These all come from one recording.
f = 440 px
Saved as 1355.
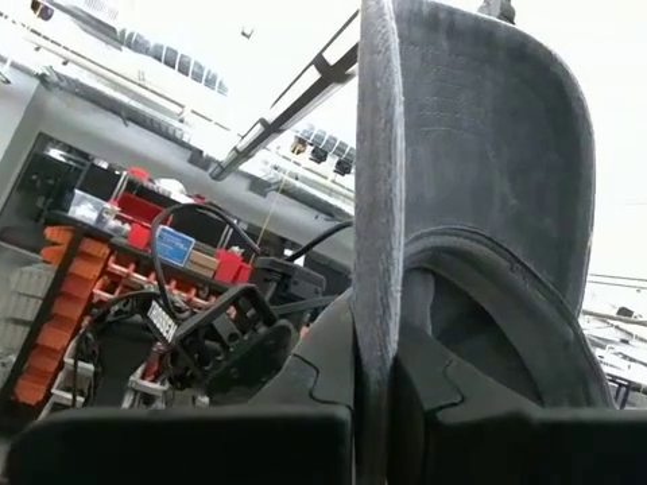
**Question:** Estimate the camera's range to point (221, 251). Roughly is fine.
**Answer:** 2.3 m

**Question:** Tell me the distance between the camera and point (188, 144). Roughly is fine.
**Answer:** 5.4 m

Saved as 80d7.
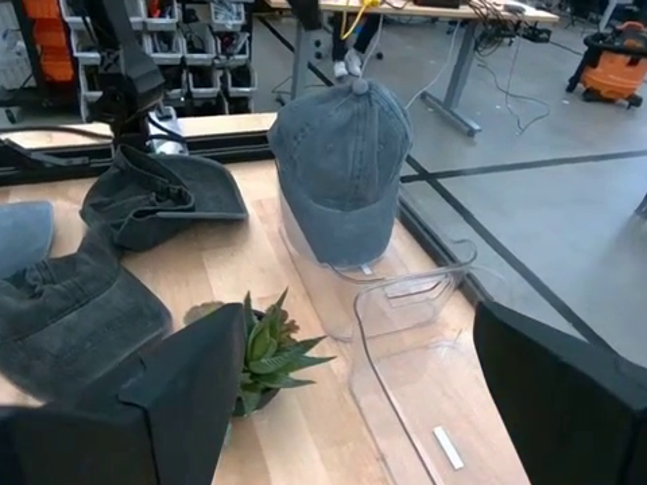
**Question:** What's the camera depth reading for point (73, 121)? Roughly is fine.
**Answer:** 2.4 m

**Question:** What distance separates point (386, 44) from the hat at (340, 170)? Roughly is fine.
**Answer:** 4.4 m

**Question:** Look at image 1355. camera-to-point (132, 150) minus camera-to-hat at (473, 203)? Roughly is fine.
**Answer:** 5.2 m

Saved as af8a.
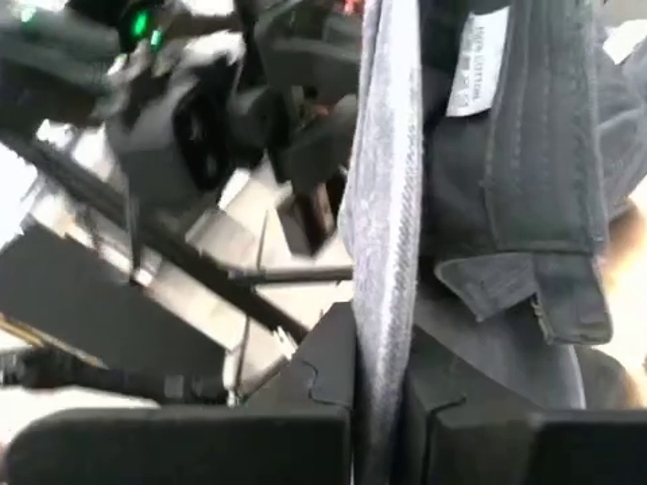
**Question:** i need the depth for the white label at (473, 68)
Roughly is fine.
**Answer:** 0.1 m

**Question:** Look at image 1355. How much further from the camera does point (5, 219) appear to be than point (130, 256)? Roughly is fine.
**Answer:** 2.8 m

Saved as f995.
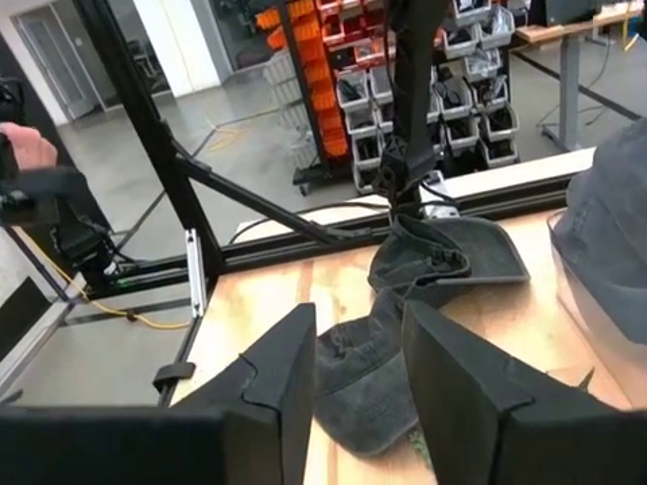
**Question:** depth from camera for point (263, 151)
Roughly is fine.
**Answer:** 4.0 m

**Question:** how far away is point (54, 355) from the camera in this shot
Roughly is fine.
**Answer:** 2.2 m

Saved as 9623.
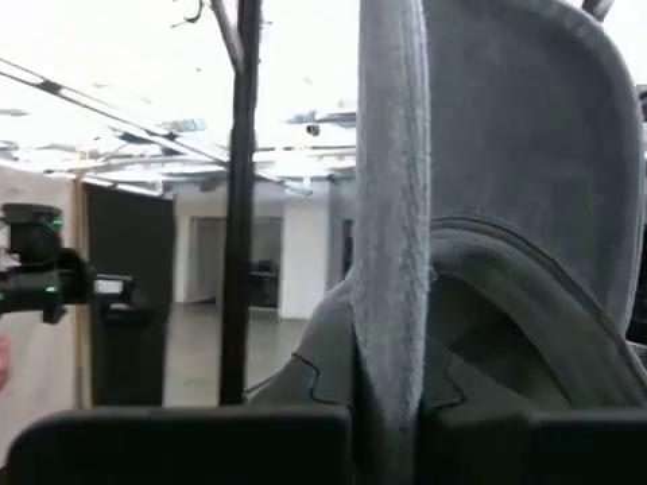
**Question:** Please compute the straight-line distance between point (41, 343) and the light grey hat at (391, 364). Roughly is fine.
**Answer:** 2.7 m

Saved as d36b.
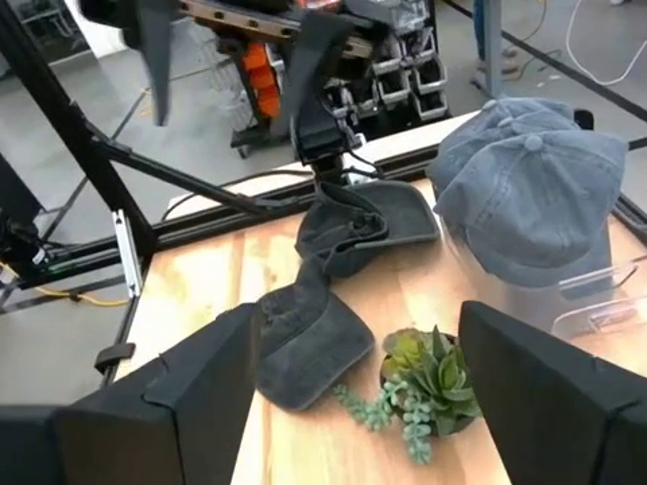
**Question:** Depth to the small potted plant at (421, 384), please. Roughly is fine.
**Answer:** 0.4 m

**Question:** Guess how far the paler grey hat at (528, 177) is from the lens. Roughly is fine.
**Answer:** 0.4 m

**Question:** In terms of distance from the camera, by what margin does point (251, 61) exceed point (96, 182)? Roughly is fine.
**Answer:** 1.9 m

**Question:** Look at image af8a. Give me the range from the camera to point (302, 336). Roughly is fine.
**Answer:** 0.8 m

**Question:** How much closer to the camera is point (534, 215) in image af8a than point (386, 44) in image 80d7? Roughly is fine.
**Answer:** 4.3 m

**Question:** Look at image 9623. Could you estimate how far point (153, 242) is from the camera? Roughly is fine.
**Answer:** 2.9 m

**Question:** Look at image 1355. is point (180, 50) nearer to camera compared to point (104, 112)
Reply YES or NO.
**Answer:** YES

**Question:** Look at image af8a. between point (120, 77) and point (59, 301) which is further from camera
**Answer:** point (59, 301)

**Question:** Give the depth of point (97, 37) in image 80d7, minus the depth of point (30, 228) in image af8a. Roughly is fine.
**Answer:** -2.2 m

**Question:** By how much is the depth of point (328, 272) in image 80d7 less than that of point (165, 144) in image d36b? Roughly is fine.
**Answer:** 2.9 m

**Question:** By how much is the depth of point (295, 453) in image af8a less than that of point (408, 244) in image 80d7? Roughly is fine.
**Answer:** 0.6 m

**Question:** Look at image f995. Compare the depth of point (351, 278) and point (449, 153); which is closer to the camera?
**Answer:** point (351, 278)

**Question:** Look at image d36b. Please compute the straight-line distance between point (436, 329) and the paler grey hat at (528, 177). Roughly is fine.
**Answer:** 0.2 m

